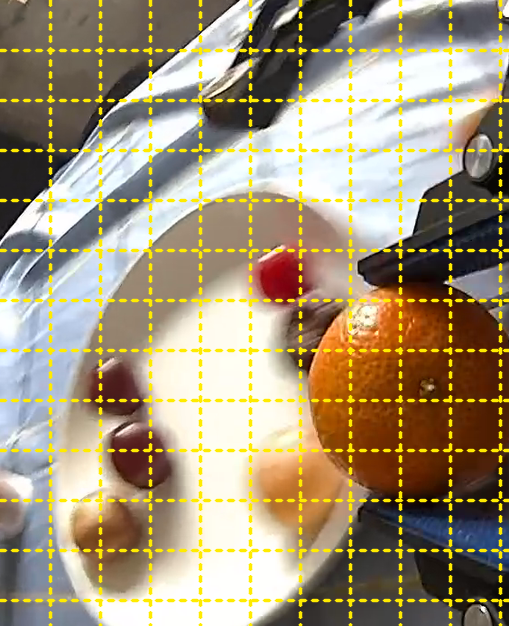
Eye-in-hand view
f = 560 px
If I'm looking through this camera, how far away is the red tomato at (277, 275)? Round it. 27 centimeters
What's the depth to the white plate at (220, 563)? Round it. 26 centimeters
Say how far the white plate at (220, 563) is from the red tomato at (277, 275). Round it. 15 centimeters
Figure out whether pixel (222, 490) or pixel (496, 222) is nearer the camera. pixel (496, 222)
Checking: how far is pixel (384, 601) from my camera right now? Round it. 20 centimeters
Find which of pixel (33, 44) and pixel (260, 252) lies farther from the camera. pixel (33, 44)
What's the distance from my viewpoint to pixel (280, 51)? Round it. 20 centimeters
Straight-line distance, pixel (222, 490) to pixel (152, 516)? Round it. 6 centimeters
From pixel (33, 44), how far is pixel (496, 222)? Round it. 172 centimeters
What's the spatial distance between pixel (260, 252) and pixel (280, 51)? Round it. 15 centimeters
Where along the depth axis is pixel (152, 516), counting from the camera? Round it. 31 centimeters
